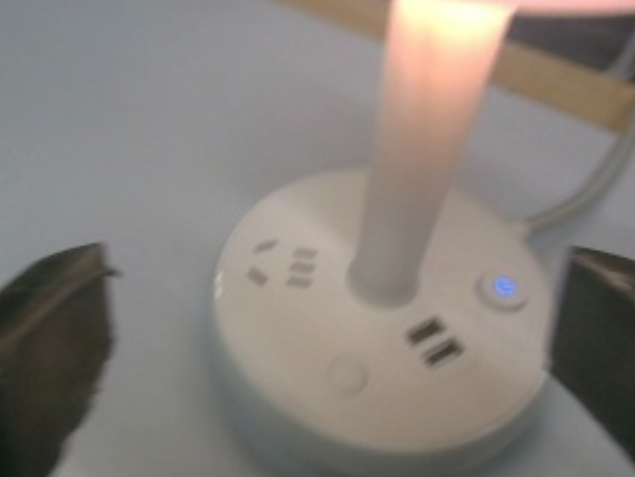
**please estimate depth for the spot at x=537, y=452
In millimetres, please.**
172 mm

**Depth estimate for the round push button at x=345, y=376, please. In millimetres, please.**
153 mm

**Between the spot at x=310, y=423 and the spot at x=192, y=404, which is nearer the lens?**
The spot at x=310, y=423

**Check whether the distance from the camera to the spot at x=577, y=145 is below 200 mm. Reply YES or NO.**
NO

